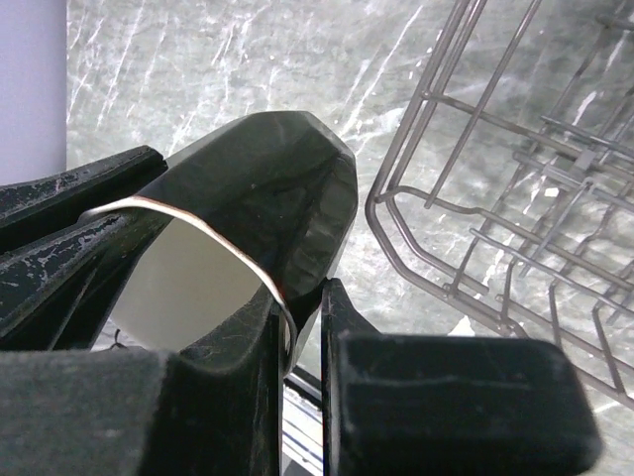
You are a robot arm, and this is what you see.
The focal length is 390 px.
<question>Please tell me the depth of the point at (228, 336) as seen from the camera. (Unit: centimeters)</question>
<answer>Close to 8.5 centimeters.</answer>
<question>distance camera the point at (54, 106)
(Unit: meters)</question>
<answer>Looks like 0.489 meters.</answer>
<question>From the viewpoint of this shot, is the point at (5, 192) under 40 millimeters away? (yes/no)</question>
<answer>No</answer>
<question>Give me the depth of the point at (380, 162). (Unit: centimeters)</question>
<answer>Estimated at 30.4 centimeters.</answer>
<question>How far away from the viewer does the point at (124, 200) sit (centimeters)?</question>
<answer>It's roughly 11.0 centimeters from the lens.</answer>
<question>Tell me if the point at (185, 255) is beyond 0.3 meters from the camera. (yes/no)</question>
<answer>No</answer>
